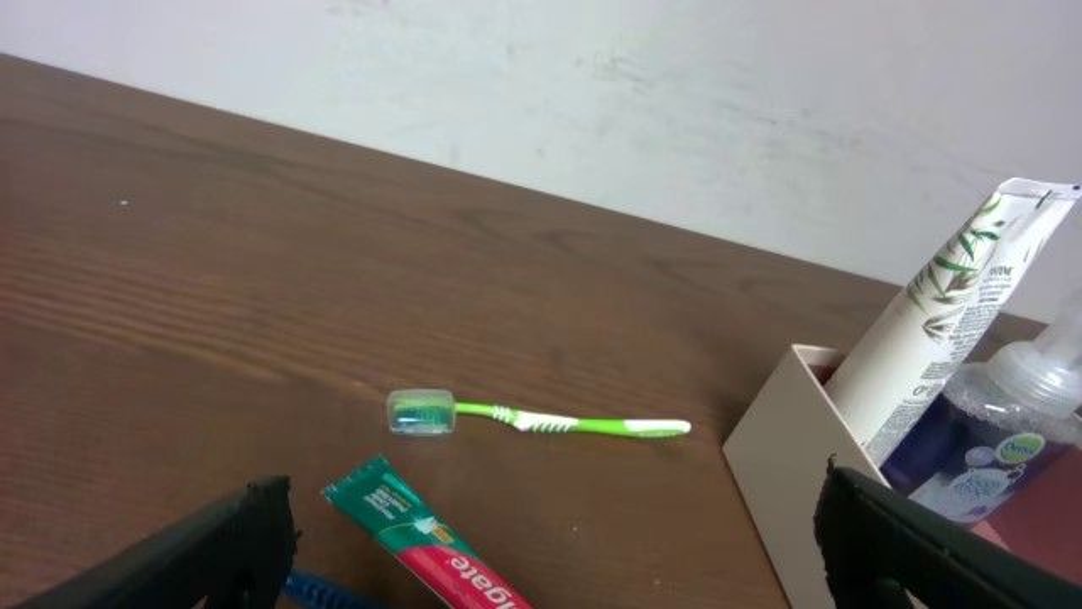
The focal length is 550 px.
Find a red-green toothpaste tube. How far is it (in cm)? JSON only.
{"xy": [369, 493], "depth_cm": 25.8}
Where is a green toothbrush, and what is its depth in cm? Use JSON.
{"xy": [423, 408], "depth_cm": 30.7}
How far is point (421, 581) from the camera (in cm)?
23.2
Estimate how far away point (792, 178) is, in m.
0.603
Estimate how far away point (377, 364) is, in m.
0.342
